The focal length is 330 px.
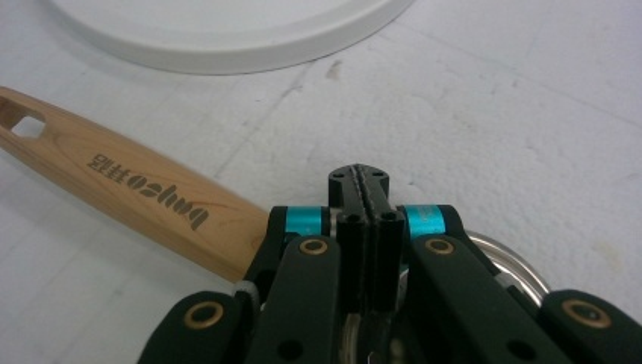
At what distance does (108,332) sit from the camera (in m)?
0.10

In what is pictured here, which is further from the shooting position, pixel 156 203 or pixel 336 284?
pixel 156 203

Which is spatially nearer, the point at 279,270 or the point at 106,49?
the point at 279,270

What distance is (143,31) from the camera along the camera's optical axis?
13.1cm

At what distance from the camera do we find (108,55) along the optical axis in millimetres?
141

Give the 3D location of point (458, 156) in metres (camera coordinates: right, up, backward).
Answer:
(0.050, 0.009, -0.121)

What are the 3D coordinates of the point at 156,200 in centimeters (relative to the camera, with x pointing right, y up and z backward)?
(-4.3, -0.5, -8.7)

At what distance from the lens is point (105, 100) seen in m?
0.13

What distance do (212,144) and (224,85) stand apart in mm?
28

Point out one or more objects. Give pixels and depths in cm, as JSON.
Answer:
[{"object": "wooden-handled strainer", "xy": [138, 191], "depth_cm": 8.8}]

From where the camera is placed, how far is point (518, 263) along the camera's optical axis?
8.5 cm

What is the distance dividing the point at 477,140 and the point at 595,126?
0.155 feet

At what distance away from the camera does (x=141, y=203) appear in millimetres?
86

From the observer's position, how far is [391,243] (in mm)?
74

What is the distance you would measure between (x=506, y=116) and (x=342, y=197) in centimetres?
8.5

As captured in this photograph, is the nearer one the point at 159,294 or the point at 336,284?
the point at 336,284

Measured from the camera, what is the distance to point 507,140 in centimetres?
12.3
